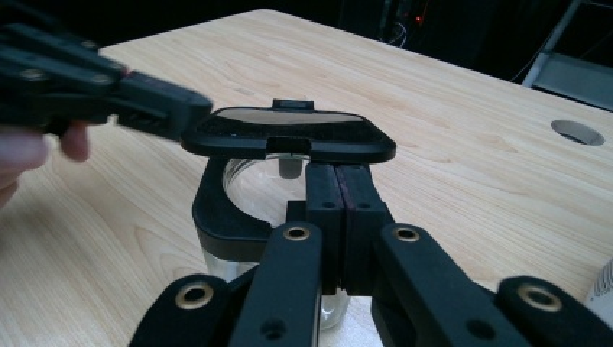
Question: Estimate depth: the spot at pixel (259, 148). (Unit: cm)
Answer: 9.8cm

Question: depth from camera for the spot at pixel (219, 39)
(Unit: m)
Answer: 0.484m

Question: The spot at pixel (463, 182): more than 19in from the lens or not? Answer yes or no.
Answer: no

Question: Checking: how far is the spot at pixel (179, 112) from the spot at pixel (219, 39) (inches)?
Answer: 15.4in

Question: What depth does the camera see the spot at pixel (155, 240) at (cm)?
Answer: 20.4cm

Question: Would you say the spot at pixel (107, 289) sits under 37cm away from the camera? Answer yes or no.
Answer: yes

